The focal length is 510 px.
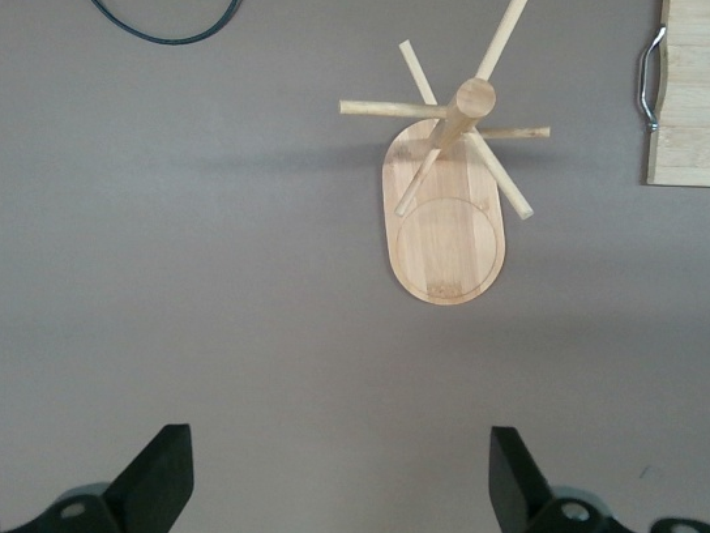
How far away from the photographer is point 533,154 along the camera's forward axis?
58.7 centimetres

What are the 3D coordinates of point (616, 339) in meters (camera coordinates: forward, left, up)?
(0.606, -0.320, -0.089)

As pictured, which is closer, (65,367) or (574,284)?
(574,284)

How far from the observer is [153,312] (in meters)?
0.633

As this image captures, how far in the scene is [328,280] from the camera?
0.617 m

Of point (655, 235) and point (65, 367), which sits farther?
point (65, 367)

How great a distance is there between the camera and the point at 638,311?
0.600 meters

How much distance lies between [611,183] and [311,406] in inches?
17.85

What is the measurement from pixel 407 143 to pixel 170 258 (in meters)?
0.318

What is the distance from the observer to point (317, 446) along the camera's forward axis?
2.105 feet

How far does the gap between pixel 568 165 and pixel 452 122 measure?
30.3cm

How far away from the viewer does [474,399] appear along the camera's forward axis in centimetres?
62.4

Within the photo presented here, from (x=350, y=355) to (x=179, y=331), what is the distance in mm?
214

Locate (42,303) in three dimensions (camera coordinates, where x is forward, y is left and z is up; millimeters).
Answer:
(639, 389, -46)

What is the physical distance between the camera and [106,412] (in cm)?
65.1

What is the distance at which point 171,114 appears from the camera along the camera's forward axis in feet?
1.983

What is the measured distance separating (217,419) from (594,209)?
530 mm

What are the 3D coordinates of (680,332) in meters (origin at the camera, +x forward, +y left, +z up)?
(0.600, -0.398, -0.081)

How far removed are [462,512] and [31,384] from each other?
57.2cm

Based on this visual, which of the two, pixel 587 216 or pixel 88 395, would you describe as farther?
pixel 88 395

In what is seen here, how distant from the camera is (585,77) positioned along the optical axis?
573 mm
